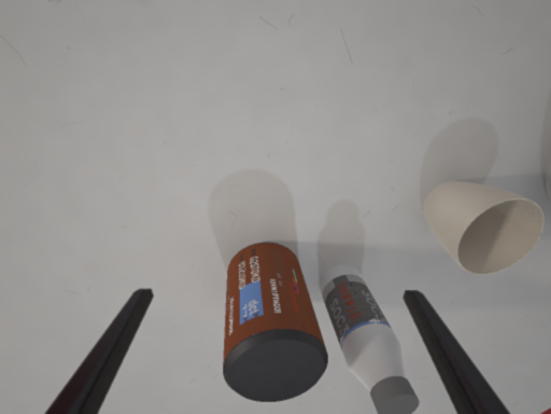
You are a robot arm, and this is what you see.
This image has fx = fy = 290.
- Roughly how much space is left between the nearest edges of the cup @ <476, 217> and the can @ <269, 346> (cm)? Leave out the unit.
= 12.1
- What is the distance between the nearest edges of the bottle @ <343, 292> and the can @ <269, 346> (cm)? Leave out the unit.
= 2.6
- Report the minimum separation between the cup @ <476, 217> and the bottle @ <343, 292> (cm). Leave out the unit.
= 7.5
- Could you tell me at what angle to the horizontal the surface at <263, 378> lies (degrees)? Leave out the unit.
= 0
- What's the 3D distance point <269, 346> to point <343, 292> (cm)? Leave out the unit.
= 11.1
